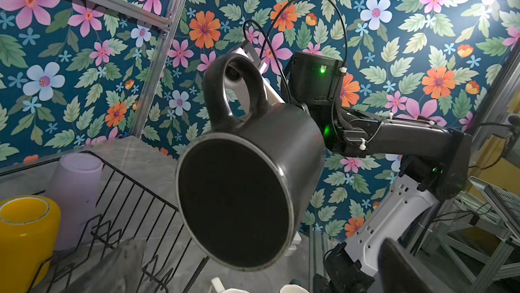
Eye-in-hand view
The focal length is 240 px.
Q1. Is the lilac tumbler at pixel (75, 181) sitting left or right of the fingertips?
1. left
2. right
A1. 1.

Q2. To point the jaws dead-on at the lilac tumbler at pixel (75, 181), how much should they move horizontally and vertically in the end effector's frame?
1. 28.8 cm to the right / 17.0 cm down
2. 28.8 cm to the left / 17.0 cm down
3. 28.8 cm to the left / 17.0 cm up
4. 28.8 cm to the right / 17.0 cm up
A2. 2.

